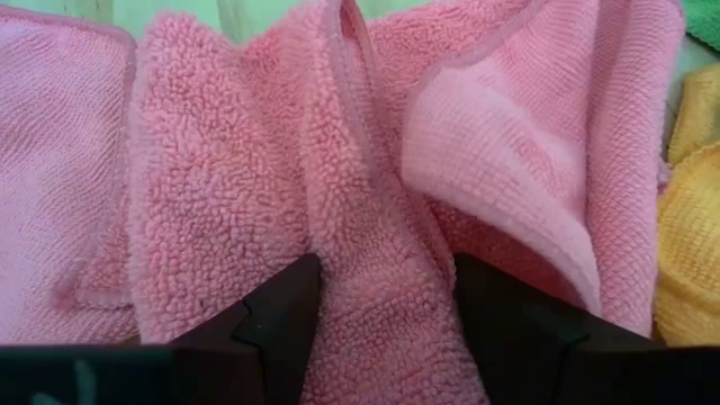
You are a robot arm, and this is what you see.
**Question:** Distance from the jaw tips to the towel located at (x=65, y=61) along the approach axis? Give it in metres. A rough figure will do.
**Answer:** Around 0.06 m forward.

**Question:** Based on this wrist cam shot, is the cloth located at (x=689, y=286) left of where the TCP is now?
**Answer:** no

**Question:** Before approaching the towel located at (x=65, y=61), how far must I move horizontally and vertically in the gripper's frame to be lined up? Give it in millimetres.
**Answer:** It's 125 mm left and 58 mm up in the gripper's frame.

